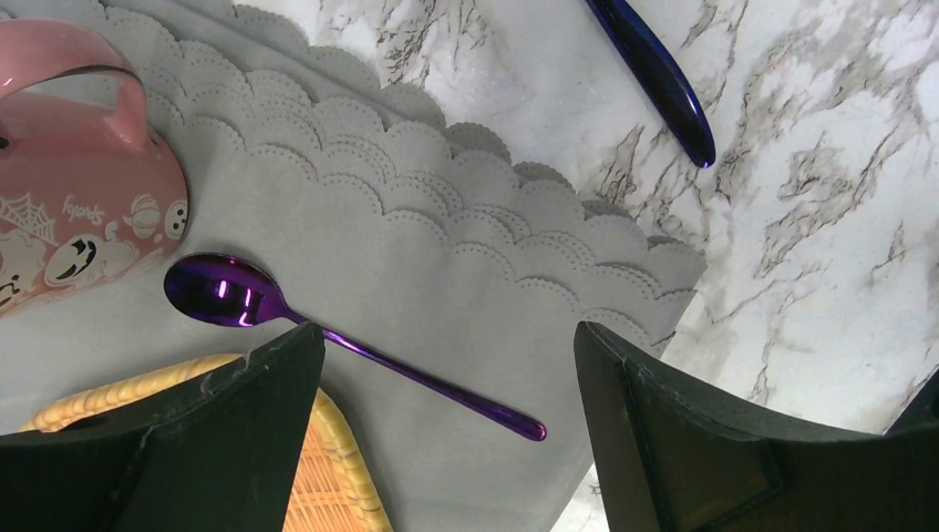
Along the line the hand is pointing, how far ahead of the fingertips does the mug lie, in millimetres? Roughly is fine. Number only. Answer: 61
Sideways, where's the mug compared to the fingertips, in millimetres? Roughly is fine. Answer: left: 136
you're the gripper. is the wicker plate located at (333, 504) less than 380 millimetres from your fingertips? Write 1 for yes and 0 for no. Answer: 1
How far should the end effector advance along its axis to be level with the utensil located at (650, 61), in millimetres? Roughly is fine. Number only. Answer: 135
